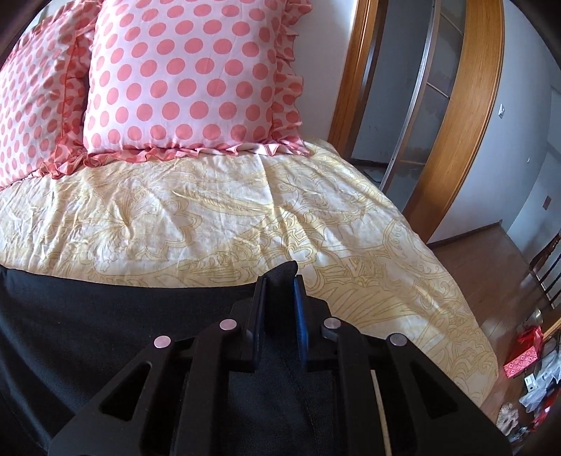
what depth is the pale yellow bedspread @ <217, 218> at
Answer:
199 millimetres
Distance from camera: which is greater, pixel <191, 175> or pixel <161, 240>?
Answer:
pixel <191, 175>
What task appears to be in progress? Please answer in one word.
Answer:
Folding
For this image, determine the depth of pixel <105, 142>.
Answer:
256 millimetres
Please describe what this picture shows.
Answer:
The picture shows a black gripper holding a dark piece of fabric over a bed with a pale yellow patterned cover and pink polka-dot pillows, with a wood-framed doorway to the right.
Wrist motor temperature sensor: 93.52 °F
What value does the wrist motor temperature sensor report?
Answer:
The wrist motor temperature sensor reports 93.52 °F.
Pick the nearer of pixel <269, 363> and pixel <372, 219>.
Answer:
pixel <269, 363>
